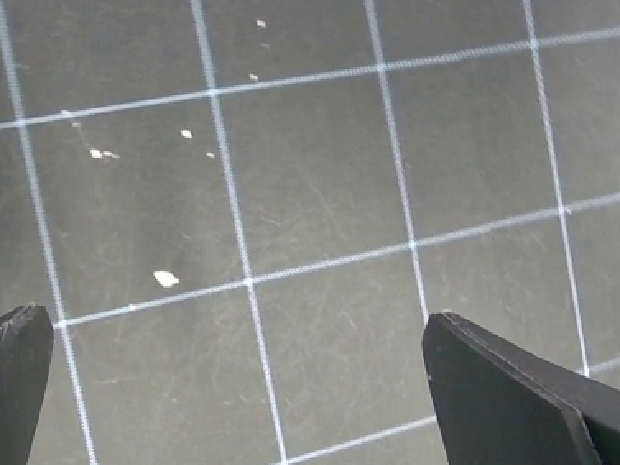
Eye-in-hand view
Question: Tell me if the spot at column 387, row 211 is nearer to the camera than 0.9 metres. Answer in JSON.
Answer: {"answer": true}

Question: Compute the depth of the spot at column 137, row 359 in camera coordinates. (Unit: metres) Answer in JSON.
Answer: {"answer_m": 0.344}

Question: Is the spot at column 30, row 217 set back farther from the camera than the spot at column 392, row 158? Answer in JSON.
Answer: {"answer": false}

